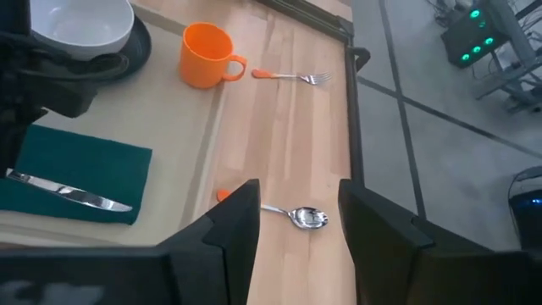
Side of the gripper the orange mug at (206, 63) is on (as seen in the image): left
Carrying the green cloth at (100, 165) to the orange mug at (206, 63) means a horizontal move to the right in the frame.
Sliding the spoon at (309, 219) over to the green cloth at (100, 165) would move it in the image in this vertical direction: up.
